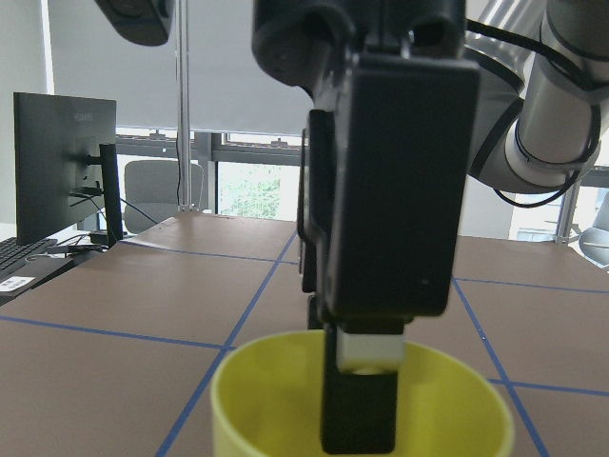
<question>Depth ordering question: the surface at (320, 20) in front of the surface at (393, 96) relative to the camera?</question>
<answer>no</answer>
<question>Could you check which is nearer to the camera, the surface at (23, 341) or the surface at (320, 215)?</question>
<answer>the surface at (320, 215)</answer>
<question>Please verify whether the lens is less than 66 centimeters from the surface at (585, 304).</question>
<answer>no</answer>
